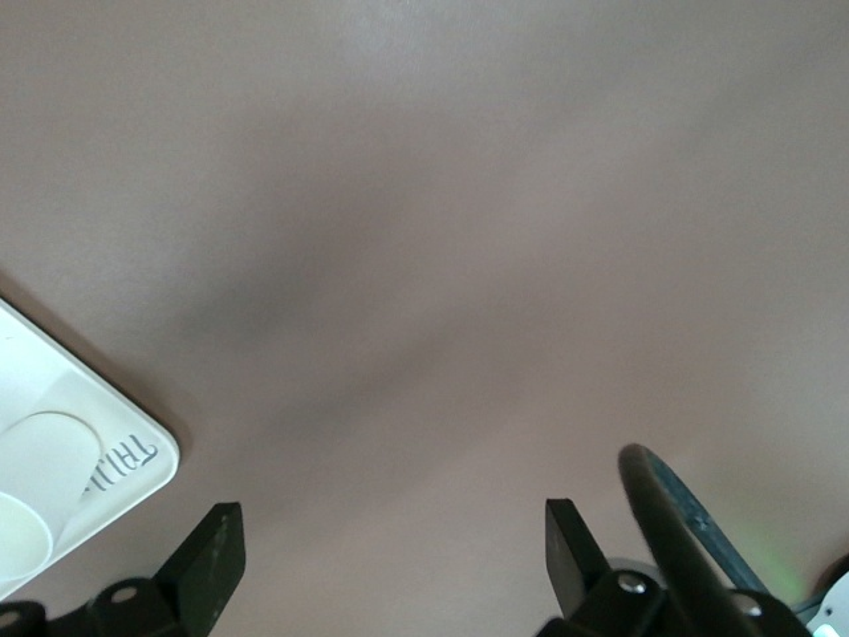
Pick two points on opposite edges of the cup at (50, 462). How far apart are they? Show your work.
Physical span: about 9.4 cm
Endpoints: (50, 413), (50, 555)
Apparent span = 555 - 413 = 142 px
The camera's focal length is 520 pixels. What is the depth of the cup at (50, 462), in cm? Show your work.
Depth = focal length * physical span / apparent span = 520 * 9.4 / 142 = 34.4 cm
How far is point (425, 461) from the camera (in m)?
0.402
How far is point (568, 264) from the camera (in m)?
0.342
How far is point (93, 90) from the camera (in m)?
0.276
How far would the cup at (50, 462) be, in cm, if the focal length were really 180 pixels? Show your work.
Depth = focal length * physical span / apparent span = 180 * 9.4 / 142 = 11.9 cm
